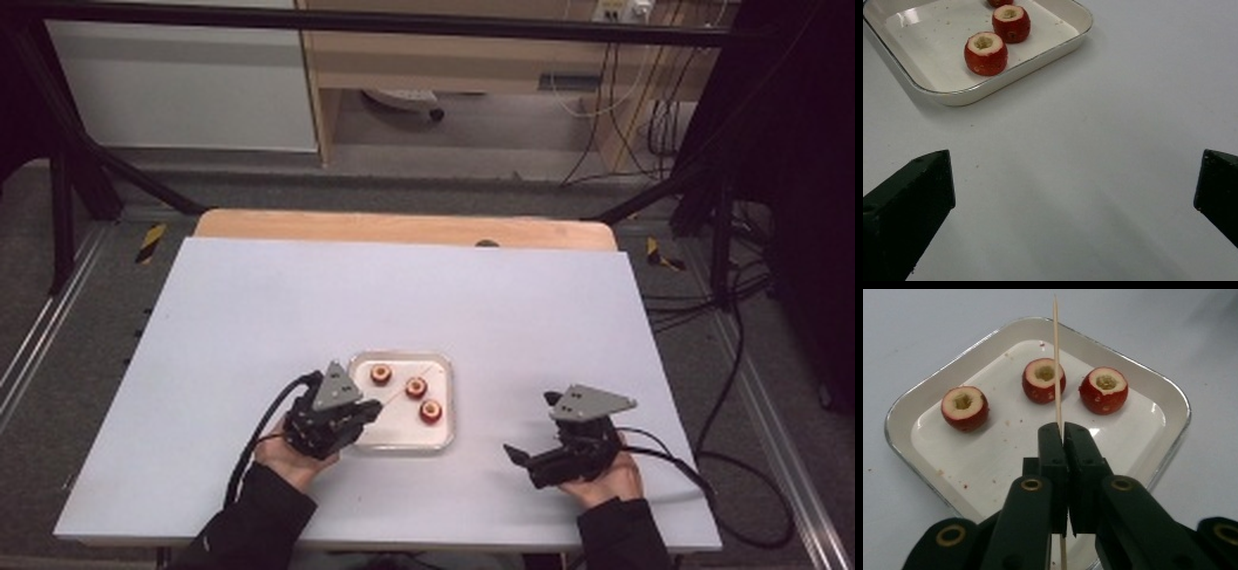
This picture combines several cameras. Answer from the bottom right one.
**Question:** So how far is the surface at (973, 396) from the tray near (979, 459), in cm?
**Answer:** about 4.0 cm

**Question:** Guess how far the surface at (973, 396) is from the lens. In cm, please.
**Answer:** about 15.8 cm

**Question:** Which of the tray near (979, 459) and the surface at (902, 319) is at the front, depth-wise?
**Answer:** the tray near (979, 459)

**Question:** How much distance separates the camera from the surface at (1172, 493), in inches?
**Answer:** about 6.0 in

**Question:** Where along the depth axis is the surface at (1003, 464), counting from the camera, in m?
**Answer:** about 0.154 m

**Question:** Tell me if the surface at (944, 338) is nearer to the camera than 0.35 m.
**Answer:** yes

